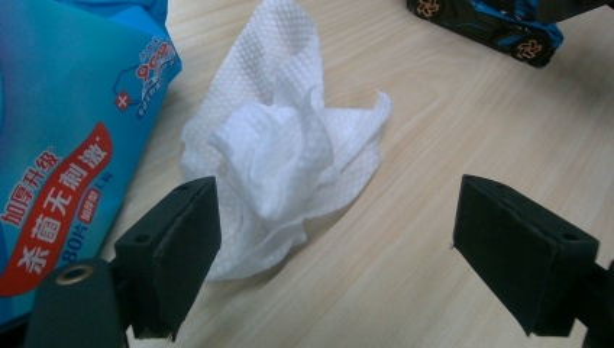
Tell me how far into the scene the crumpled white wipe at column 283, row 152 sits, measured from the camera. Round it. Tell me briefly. Its depth is about 12 cm.
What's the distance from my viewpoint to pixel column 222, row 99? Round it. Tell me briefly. Around 17 cm.
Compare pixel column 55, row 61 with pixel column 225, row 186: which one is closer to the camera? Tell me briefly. It's pixel column 55, row 61.
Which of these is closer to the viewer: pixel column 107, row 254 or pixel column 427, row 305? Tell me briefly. Pixel column 107, row 254 is the nearer one.
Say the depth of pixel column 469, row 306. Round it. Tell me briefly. Its depth is about 15 cm.
